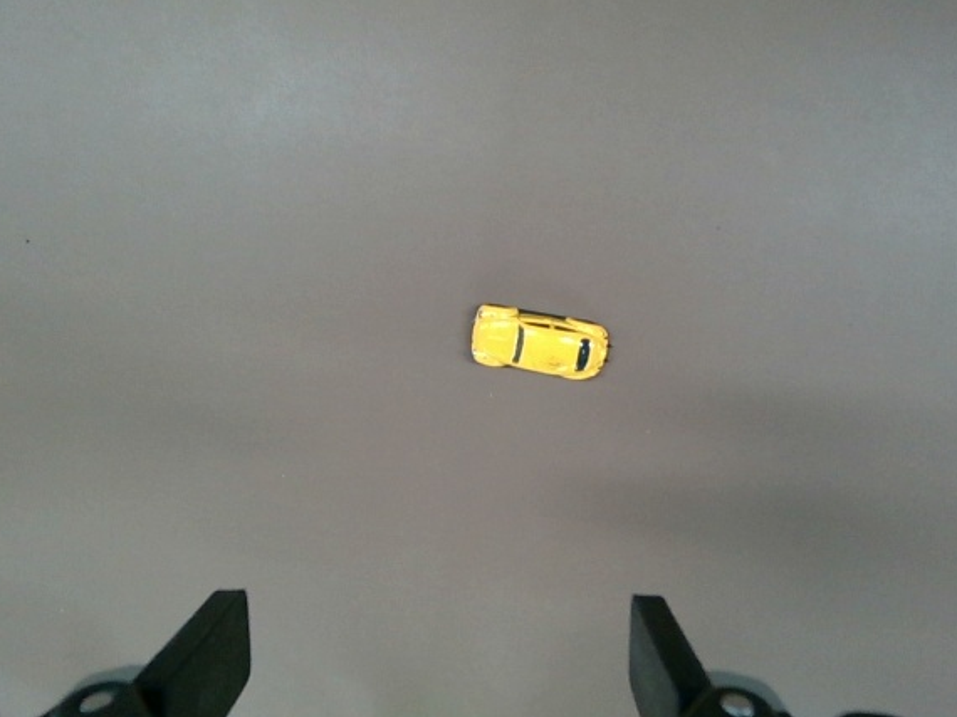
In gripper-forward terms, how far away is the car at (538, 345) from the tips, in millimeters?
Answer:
337
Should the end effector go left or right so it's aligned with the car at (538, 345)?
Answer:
right
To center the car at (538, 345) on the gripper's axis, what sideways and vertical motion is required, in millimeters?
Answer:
52 right and 41 up
